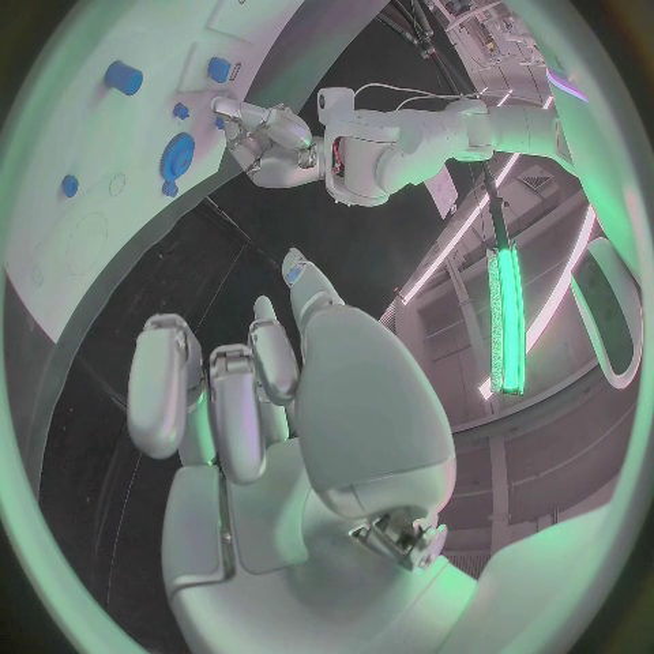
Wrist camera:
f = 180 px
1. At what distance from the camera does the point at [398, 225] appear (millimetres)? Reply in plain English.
The camera sees the point at [398, 225] at a depth of 1039 mm.
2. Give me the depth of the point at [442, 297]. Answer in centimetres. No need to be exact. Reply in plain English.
Measured from the camera, the point at [442, 297] is 271 cm away.
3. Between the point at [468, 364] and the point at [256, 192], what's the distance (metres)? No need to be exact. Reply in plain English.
The distance separating the point at [468, 364] and the point at [256, 192] is roughly 3.10 m.
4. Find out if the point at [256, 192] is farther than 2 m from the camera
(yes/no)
no
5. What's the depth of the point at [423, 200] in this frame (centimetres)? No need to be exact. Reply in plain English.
The point at [423, 200] sits 98 cm from the camera.
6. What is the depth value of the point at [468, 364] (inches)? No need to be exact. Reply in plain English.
The estimated depth of the point at [468, 364] from the camera is 89 in.
